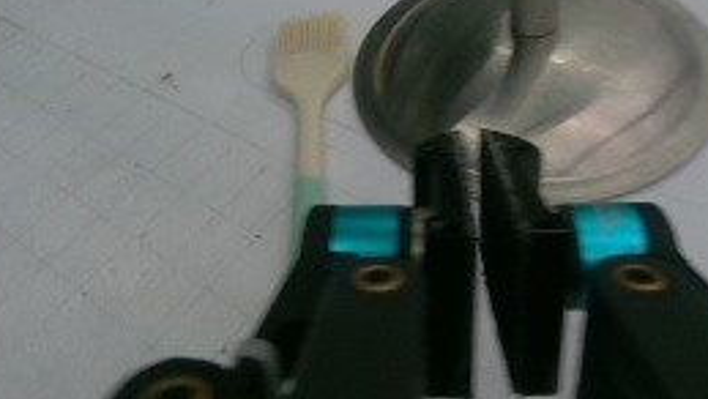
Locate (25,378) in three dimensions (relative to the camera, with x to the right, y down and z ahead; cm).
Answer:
(-9.9, 5.4, 19.3)

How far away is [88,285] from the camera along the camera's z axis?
0.693 feet

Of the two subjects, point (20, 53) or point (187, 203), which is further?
point (20, 53)

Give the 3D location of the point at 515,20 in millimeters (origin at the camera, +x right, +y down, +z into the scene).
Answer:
(63, -69, 222)

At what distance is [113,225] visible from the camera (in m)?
0.23

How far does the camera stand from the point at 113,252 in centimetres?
21.7

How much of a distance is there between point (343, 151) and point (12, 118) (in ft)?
0.51

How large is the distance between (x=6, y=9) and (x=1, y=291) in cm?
19.4

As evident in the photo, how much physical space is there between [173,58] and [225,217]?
0.10m

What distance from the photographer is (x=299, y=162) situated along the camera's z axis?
0.747ft

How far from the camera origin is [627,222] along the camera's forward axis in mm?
76

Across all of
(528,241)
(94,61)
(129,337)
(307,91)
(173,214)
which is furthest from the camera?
(94,61)

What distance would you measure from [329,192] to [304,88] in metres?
0.06

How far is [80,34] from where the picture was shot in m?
0.31

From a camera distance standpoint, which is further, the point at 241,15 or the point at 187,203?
the point at 241,15

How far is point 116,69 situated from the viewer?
0.936 ft

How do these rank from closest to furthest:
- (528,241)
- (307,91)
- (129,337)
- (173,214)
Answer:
(528,241)
(129,337)
(173,214)
(307,91)

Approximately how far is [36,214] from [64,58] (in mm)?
99

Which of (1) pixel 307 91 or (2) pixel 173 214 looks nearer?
(2) pixel 173 214

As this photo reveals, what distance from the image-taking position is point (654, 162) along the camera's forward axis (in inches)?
7.62

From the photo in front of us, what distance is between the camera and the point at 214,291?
0.20m

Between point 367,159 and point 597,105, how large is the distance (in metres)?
0.09

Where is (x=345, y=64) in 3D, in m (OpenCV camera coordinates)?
(-0.003, -0.059, 0.258)
